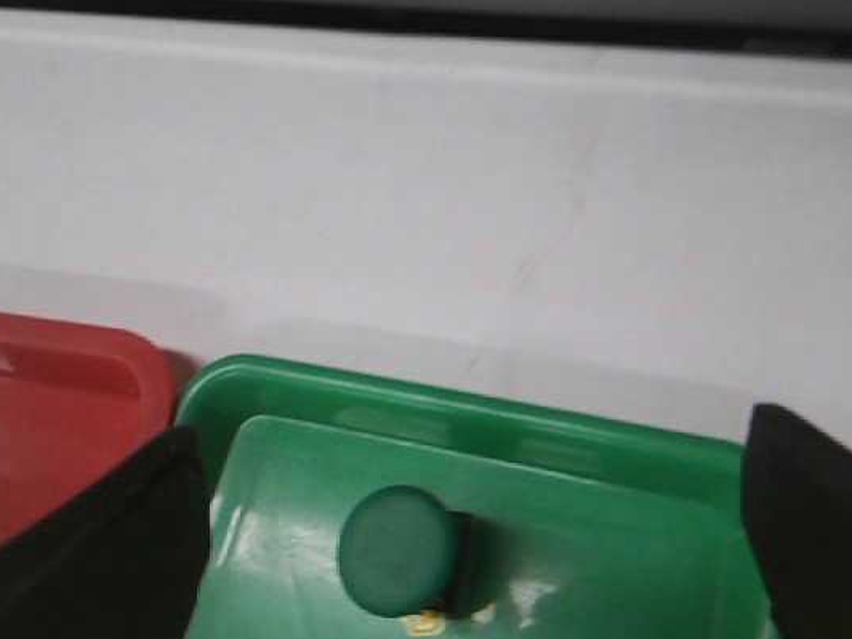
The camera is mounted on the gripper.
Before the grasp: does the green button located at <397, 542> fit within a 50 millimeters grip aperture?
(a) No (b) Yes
(b) Yes
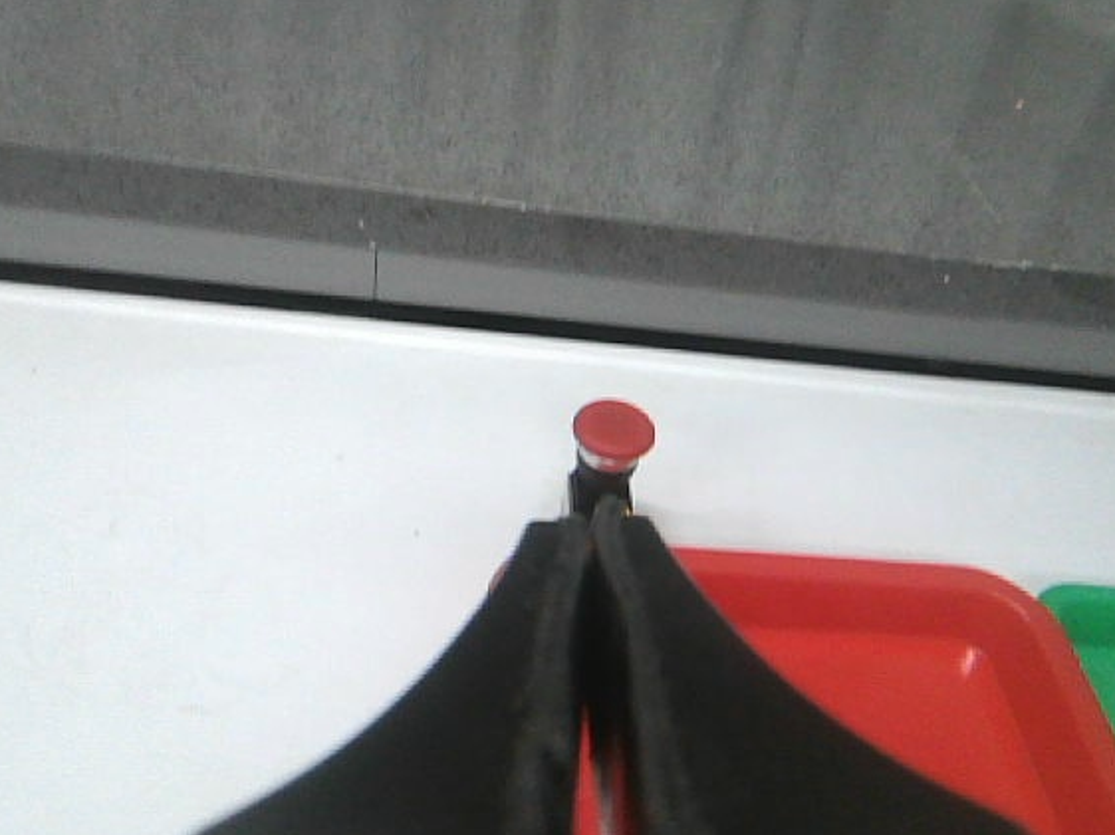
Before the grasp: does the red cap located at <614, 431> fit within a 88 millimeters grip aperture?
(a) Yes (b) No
(a) Yes
